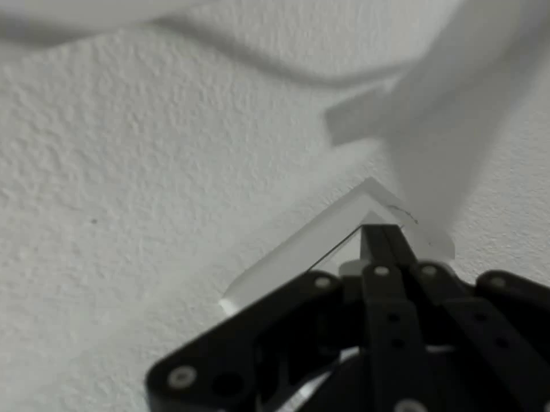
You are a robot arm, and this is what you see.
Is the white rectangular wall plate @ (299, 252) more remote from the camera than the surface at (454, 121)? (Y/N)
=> N.
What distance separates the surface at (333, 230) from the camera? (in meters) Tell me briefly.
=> The surface at (333, 230) lies at roughly 0.236 m from the camera.
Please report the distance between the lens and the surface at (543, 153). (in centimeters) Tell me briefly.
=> Along the camera's viewing axis, the surface at (543, 153) is 29.7 cm out.
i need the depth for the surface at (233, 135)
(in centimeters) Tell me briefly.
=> The camera sees the surface at (233, 135) at a depth of 17.5 cm.
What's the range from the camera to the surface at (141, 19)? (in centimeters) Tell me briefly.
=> The camera sees the surface at (141, 19) at a depth of 11.9 cm.
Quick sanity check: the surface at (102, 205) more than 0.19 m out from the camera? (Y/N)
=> N.
